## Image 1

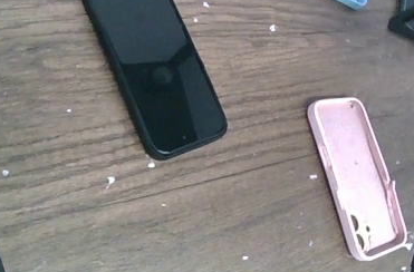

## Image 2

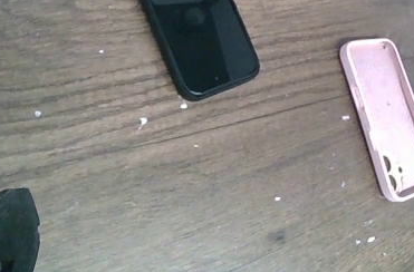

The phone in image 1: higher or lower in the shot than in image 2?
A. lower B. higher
A. lower
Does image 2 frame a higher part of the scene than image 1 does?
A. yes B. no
B. no
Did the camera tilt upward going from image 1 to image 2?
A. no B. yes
A. no
